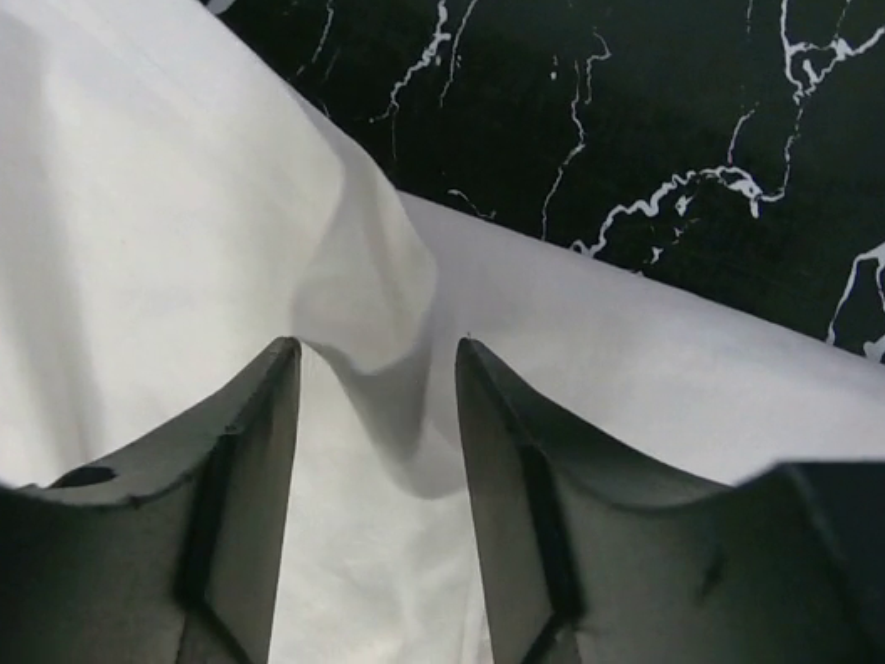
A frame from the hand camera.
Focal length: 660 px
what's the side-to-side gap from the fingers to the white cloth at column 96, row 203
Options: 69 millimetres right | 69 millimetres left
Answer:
69 millimetres left
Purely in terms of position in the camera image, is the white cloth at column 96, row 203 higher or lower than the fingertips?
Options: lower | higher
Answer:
higher
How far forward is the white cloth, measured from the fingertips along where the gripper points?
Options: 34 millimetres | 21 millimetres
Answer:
34 millimetres
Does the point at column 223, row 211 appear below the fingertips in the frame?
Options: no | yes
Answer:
no
